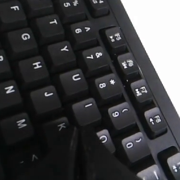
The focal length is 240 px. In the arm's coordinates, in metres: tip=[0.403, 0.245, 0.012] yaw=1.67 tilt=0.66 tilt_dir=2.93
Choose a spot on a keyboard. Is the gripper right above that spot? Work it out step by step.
Keyboard: pixel (25, 37)
Spot straight below the gripper: (75, 155)
Offset right in the image ≈ -0.032 m
Offset up in the image ≈ 0.066 m
Image right, in the arm's axes = (cos(yaw), sin(yaw)) = (cos(1.67), sin(1.67)) = (-0.099, 0.995)
Image up, in the arm's axes = (-sin(yaw), cos(yaw)) = (-0.995, -0.099)
Move = offset right * image right + offset up * image up = -0.032 * (-0.099, 0.995) + 0.066 * (-0.995, -0.099) = (-0.063, -0.038) m
Target = tip + move = (0.403, 0.245) + (-0.063, -0.038) = (0.340, 0.207) m
Length of the move = sqrt((-0.063)^2 + (-0.038)^2) = 0.074 m
Lined up (within 0.02 m)? 0.074 >= 0.02, so no
